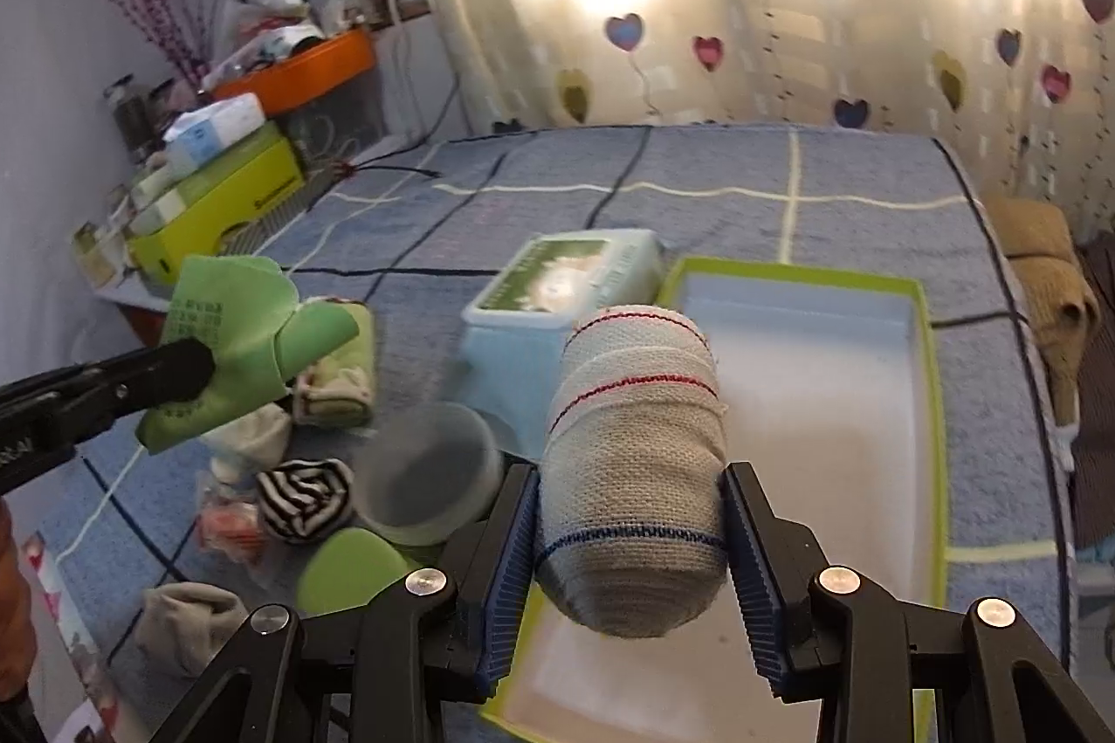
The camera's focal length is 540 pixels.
### If the picture were mirrored top-to-bottom, would the rolled bandage then sit nearer the bottom edge than the wipes pack?
No

### For a grab at the centre of this view, which way would the grab be too far relative to the white tray at column 847, row 409, right or left?
Left

